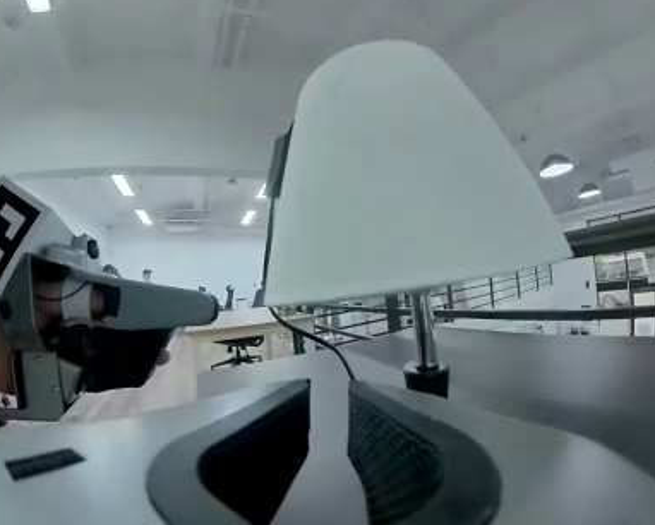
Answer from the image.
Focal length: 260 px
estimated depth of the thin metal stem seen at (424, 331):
0.2m
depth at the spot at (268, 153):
2.8m
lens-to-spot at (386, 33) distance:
2.5m
